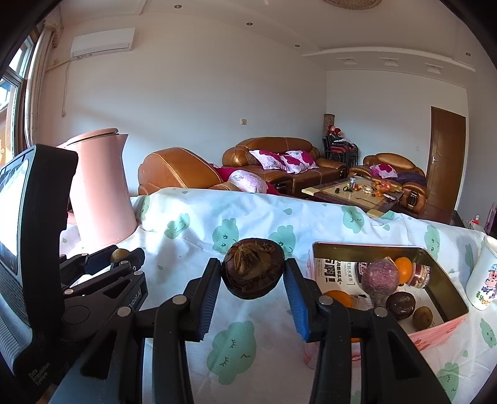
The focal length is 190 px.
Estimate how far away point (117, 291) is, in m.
0.094
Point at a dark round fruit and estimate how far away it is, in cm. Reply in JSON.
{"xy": [401, 305], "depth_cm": 14.4}
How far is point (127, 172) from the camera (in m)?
1.887
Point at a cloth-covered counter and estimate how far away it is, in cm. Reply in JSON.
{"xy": [248, 218], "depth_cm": 31.6}
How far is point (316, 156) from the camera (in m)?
3.458
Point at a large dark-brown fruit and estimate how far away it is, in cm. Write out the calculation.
Pixel: (254, 269)
Edges: (222, 265), (283, 272)
Size in the image = √((283 - 222)² + (272 - 265)²) = 61 px
Physical size ≈ 3.7 cm
Distance from the camera = focal length · physical size / size in the image = 190 · 3.7 / 61 = 11.5 cm
